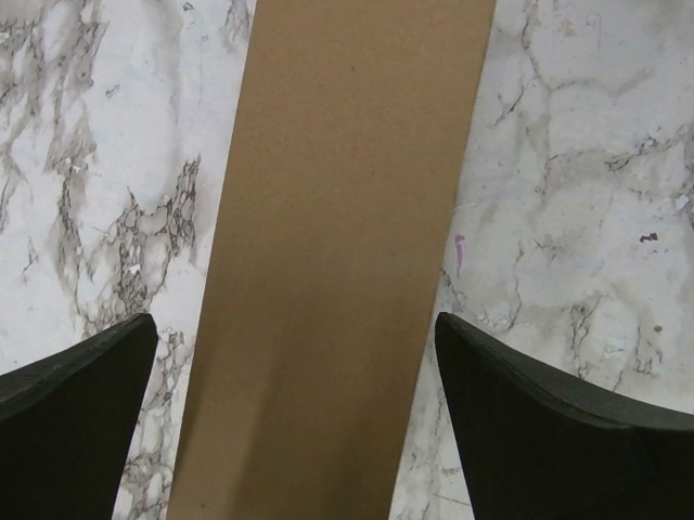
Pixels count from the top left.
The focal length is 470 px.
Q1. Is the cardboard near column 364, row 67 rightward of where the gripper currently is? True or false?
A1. True.

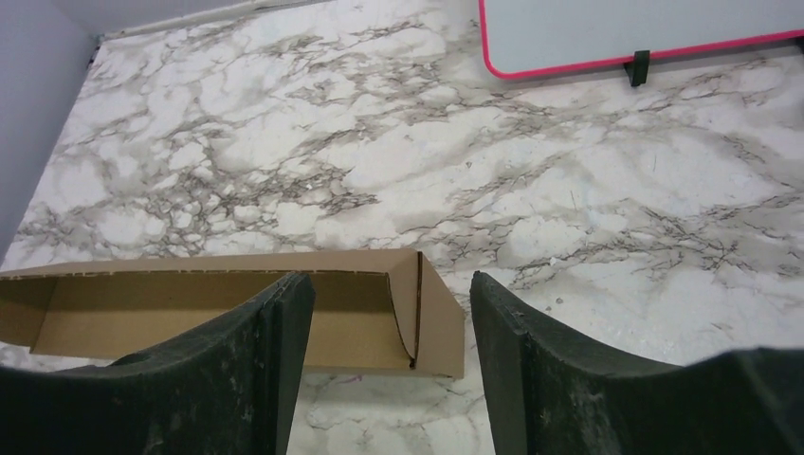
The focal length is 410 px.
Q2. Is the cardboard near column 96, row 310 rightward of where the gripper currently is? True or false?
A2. False.

